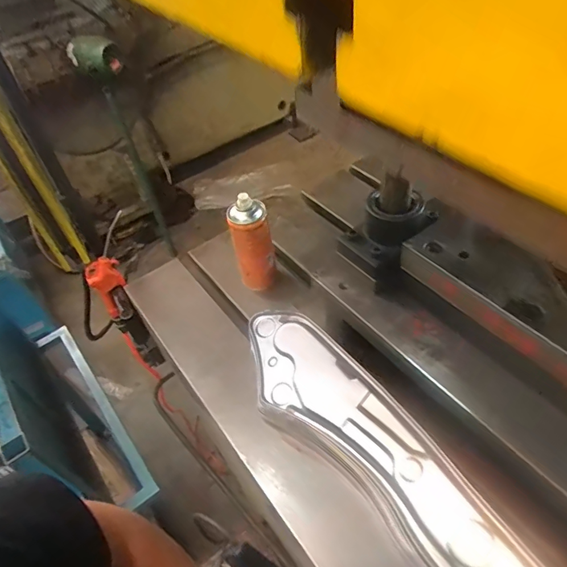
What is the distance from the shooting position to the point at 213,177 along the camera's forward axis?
266.8 centimetres

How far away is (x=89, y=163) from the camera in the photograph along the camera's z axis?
221.4cm

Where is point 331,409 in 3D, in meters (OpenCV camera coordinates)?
(0.058, 0.154, 0.554)

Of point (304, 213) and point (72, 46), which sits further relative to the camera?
point (72, 46)

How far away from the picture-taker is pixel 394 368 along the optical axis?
0.595 metres

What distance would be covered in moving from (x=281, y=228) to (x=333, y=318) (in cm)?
33.1

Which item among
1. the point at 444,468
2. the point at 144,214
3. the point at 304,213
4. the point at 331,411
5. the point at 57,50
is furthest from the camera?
the point at 144,214

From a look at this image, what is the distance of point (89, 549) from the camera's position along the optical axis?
0.282 metres

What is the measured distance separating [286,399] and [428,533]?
21.7 cm

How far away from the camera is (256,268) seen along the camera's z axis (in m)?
0.786

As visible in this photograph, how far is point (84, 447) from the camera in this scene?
146.4 centimetres

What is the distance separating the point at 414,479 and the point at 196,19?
102.8 cm

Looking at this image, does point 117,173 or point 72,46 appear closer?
point 72,46

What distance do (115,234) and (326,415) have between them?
203.8 cm

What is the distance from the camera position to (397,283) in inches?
22.30

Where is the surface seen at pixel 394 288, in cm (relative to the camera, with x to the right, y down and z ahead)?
(14.0, 0.6, 57.1)

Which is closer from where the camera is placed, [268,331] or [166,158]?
[268,331]

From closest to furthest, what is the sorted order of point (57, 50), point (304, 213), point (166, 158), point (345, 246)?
1. point (345, 246)
2. point (304, 213)
3. point (57, 50)
4. point (166, 158)

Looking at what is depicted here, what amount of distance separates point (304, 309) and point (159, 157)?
221.3 cm

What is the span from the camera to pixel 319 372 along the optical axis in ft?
1.886

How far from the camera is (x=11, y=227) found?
2.082 m

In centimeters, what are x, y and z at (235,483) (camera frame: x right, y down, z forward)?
(-18.2, 75.6, 171.5)

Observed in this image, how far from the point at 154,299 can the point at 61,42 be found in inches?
50.43
